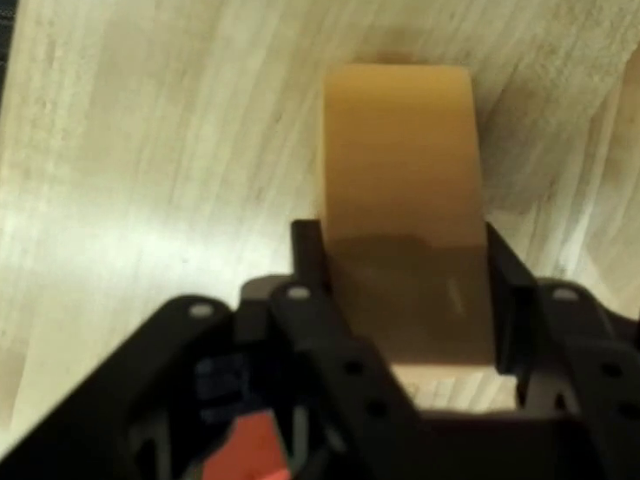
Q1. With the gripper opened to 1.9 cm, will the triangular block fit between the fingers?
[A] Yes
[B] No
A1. B

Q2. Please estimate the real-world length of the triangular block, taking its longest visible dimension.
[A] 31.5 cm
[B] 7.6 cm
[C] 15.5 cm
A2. B

